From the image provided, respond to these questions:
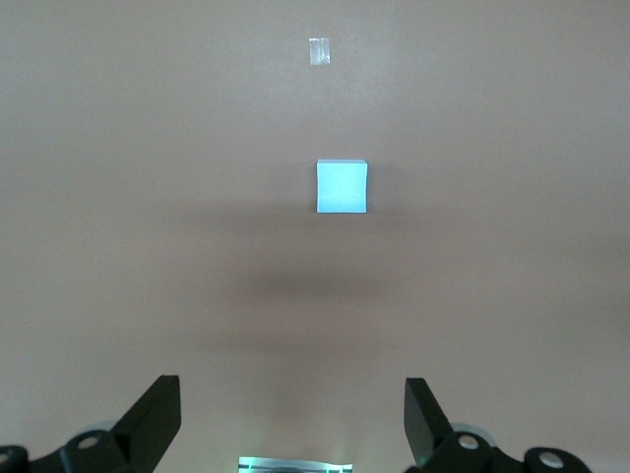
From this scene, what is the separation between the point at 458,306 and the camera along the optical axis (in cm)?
55.9

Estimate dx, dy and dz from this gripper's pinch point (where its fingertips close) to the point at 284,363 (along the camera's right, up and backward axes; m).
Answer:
(-0.041, -0.127, -0.425)

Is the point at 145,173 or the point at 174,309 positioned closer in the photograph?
the point at 145,173

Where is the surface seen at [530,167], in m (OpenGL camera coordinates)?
(0.280, 0.097, -0.500)

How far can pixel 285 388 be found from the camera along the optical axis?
0.604 metres

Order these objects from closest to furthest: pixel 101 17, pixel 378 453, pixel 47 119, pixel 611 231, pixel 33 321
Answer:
pixel 101 17, pixel 47 119, pixel 611 231, pixel 33 321, pixel 378 453

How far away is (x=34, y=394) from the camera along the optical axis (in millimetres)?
613

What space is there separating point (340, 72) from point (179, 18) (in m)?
0.202

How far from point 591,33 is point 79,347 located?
82.1cm

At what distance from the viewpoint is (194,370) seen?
1.958 ft

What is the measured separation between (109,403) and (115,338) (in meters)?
0.124

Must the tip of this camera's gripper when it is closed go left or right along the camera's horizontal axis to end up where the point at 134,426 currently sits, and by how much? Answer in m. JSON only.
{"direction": "left", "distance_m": 0.045}

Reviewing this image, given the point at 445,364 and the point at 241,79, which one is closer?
the point at 241,79

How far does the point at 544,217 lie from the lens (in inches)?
20.44

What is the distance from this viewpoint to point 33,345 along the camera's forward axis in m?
0.588

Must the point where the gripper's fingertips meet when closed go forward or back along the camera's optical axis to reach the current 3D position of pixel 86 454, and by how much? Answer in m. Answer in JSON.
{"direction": "back", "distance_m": 0.066}

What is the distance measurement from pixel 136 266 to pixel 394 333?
1.283 feet

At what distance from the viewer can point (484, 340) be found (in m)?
0.574

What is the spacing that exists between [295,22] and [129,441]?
1.535 ft

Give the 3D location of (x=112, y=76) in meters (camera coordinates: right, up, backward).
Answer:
(-0.257, 0.205, -0.473)

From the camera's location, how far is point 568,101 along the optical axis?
47.4 centimetres

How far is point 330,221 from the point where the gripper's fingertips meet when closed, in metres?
0.372

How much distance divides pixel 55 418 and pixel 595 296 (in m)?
0.869

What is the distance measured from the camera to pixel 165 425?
0.448 feet

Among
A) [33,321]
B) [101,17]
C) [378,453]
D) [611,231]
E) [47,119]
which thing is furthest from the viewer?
[378,453]

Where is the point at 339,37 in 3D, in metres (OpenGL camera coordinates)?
(0.025, 0.244, -0.457)

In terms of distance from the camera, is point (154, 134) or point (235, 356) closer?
point (154, 134)
